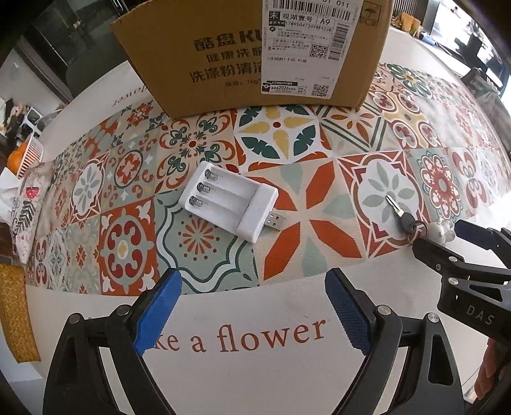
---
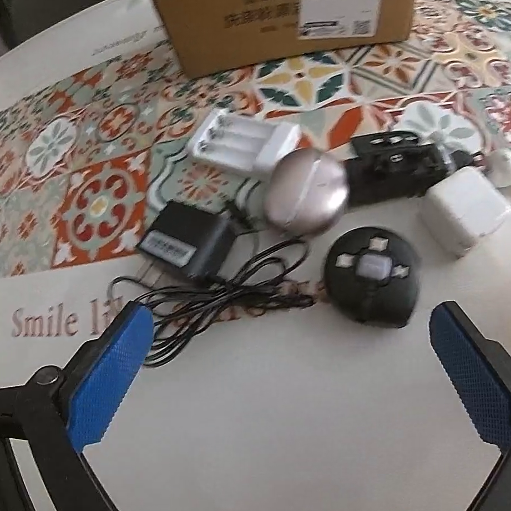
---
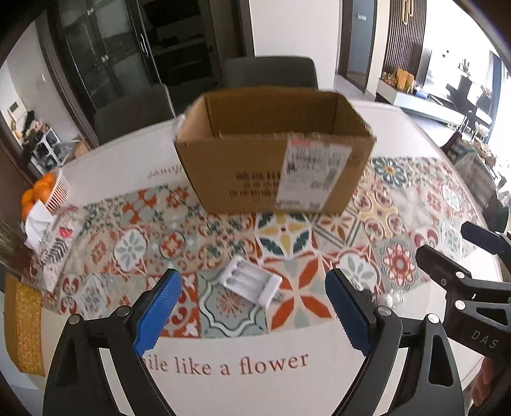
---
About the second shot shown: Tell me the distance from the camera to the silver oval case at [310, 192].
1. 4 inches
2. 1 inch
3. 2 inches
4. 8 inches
4. 8 inches
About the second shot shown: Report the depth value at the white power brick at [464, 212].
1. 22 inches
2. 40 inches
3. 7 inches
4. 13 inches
3. 7 inches
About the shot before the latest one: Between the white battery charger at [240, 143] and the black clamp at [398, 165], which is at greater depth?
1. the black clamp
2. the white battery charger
2. the white battery charger
